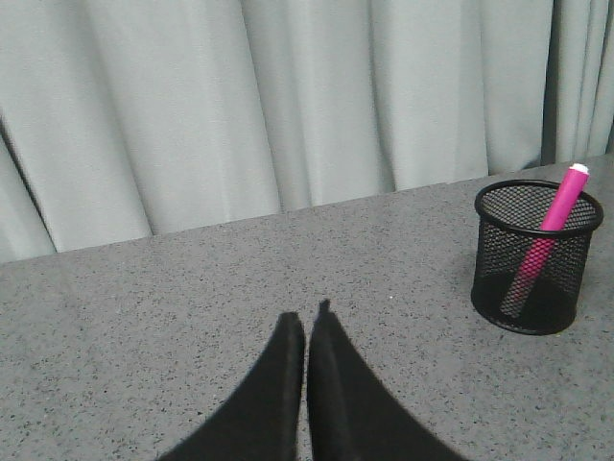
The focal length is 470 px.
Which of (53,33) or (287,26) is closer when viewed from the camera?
(53,33)

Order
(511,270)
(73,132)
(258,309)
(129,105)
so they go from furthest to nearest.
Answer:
(129,105)
(73,132)
(258,309)
(511,270)

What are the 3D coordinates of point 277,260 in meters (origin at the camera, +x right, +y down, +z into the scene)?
(-0.032, 0.052, 0.500)

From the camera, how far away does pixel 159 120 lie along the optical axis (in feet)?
1.776

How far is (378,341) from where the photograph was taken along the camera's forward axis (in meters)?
0.386

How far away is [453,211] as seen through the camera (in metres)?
0.559

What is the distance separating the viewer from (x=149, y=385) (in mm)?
367

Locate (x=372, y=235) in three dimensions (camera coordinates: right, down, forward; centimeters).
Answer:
(7.3, 2.7, 52.8)

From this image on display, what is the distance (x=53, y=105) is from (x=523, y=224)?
1.488 feet

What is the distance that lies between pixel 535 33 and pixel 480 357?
0.433m

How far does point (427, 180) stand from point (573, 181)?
0.881 feet

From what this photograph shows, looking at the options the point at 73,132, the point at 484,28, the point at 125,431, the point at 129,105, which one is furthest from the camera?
the point at 484,28

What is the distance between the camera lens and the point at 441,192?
0.604m

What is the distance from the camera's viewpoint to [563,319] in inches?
14.61

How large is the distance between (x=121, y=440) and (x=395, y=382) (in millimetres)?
196

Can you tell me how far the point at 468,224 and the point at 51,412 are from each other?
1.420 ft

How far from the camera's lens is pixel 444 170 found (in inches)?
24.39

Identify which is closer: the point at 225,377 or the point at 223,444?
the point at 223,444

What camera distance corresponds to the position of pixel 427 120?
0.584 metres

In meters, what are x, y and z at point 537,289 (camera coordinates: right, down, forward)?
(0.172, 0.058, 0.357)

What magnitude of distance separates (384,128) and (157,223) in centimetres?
30.9

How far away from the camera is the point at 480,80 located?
58.0 centimetres

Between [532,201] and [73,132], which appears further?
[73,132]
